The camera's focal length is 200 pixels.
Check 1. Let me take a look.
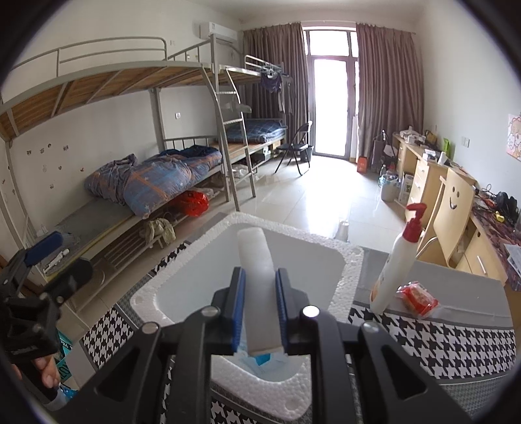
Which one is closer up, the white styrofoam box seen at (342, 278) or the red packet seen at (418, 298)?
white styrofoam box
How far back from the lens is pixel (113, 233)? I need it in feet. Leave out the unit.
3.5
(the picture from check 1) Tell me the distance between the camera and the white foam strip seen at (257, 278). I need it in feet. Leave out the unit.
0.4
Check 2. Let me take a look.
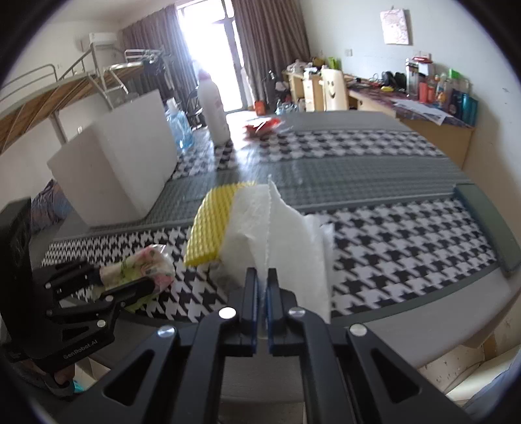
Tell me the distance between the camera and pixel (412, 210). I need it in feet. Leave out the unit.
0.6
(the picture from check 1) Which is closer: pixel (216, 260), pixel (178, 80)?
pixel (216, 260)
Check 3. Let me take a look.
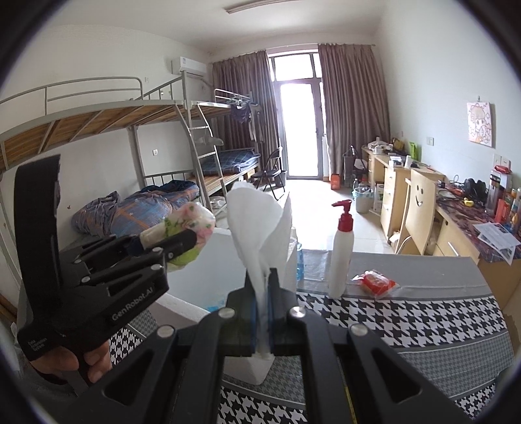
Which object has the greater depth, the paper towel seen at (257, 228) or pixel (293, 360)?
pixel (293, 360)
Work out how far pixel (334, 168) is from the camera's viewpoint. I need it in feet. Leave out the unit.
11.1
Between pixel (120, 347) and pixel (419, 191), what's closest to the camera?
pixel (120, 347)
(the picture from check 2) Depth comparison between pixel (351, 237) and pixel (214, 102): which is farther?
pixel (214, 102)
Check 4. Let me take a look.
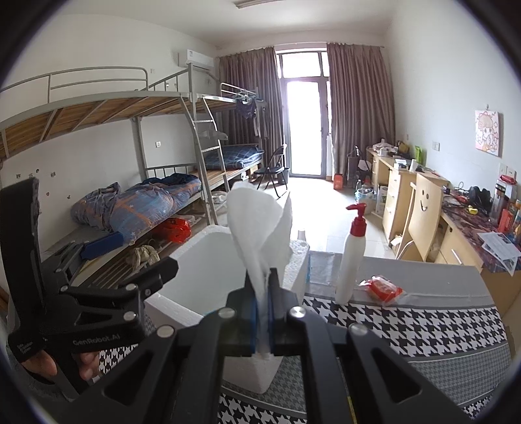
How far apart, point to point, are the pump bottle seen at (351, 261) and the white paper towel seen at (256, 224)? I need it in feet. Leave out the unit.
0.8
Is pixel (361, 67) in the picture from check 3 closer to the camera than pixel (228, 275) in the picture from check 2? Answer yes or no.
No.
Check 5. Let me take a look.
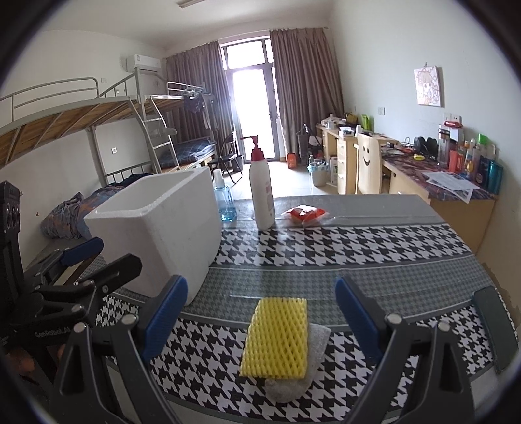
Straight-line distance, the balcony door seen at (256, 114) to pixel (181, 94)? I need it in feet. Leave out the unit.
5.2
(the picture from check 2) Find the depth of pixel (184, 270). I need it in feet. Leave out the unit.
0.6
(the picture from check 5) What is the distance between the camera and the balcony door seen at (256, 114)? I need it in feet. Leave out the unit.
11.4
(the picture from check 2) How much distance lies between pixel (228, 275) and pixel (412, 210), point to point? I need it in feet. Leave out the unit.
0.7
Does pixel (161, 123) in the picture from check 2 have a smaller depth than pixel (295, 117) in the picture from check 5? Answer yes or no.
Yes.
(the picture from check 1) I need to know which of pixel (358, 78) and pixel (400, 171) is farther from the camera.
pixel (358, 78)
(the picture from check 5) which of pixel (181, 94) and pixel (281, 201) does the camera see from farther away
pixel (181, 94)
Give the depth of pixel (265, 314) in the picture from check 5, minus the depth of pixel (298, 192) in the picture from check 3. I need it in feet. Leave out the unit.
-9.9
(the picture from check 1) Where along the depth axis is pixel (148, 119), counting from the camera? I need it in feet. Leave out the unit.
6.3
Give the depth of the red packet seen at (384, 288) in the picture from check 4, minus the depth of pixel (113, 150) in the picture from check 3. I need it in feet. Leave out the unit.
-4.8
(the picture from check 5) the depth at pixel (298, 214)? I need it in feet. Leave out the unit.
1.4
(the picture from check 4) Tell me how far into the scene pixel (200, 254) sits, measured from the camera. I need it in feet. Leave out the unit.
1.0
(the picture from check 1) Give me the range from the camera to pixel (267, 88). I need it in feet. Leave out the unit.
7.7
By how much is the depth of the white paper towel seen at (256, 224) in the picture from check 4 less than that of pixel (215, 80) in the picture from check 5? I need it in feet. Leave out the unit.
9.5
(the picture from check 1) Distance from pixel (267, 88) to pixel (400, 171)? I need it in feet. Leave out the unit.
6.9
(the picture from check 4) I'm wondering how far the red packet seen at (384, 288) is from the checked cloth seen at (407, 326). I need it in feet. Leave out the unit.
0.3
